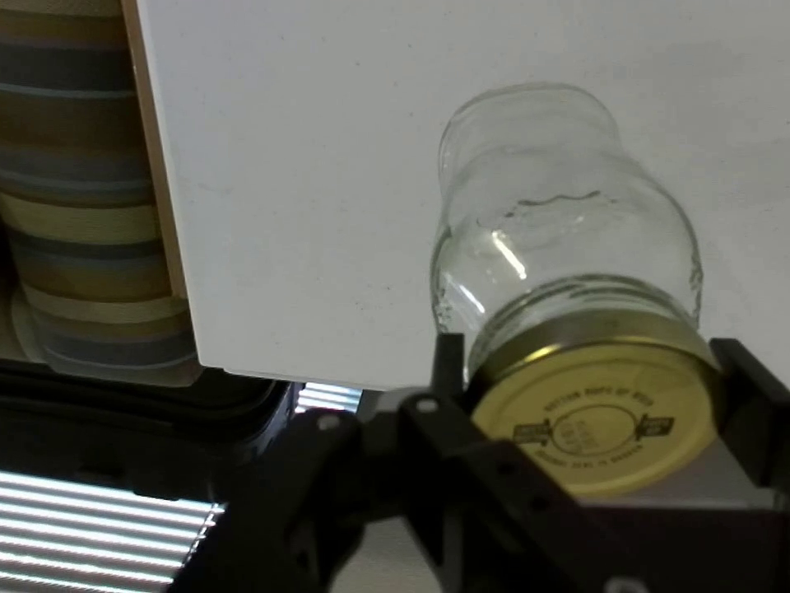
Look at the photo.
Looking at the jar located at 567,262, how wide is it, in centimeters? 8.0 centimeters
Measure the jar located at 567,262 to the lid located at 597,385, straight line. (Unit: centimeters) 3.5 centimeters
